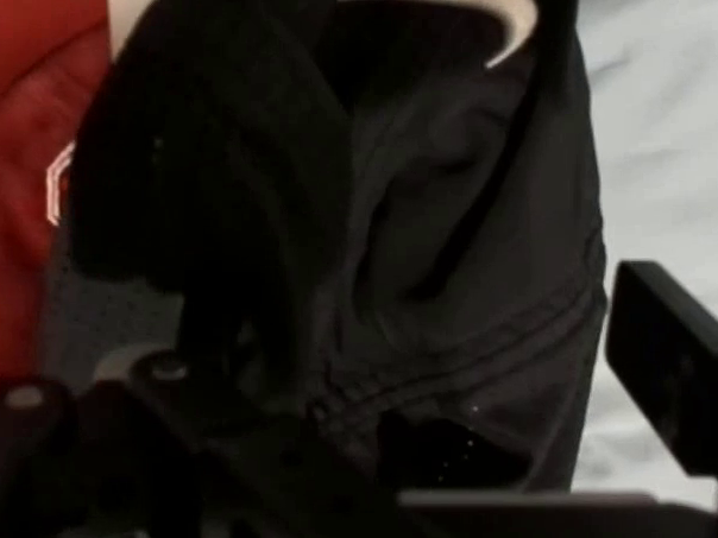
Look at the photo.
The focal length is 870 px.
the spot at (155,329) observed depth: 6.1 inches
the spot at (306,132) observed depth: 6.4 inches
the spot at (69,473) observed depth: 4.2 inches
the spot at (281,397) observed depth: 6.8 inches
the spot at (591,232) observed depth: 8.6 inches
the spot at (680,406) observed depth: 5.6 inches
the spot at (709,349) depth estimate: 5.3 inches
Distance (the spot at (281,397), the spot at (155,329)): 1.2 inches
